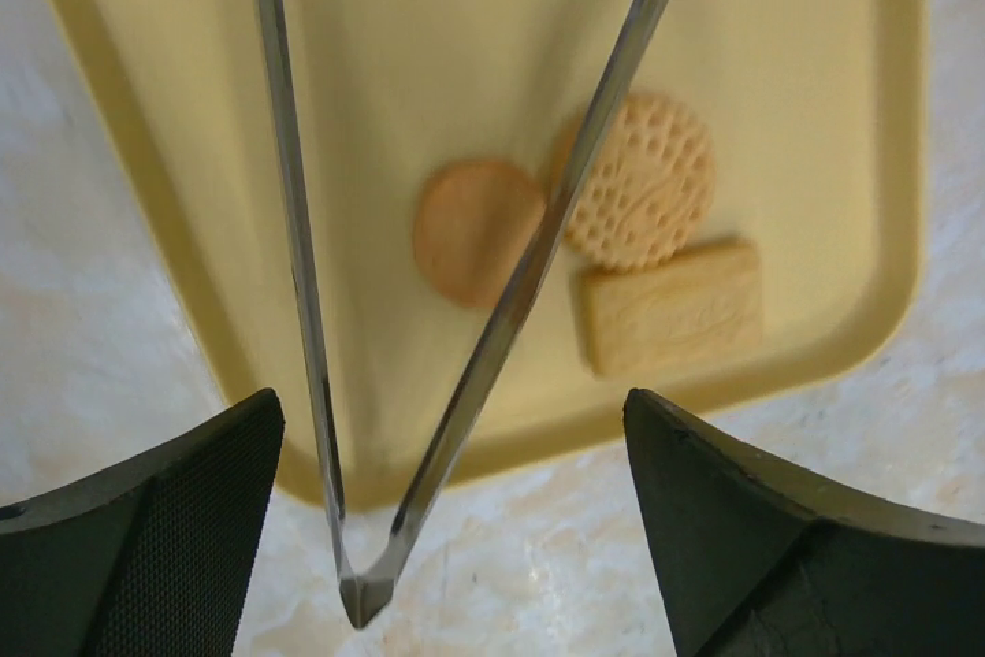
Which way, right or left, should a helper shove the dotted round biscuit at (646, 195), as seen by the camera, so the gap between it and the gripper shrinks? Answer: Left
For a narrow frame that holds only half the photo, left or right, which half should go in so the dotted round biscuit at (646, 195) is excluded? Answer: Left
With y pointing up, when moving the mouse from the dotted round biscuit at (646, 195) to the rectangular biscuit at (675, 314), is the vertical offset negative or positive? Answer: Negative
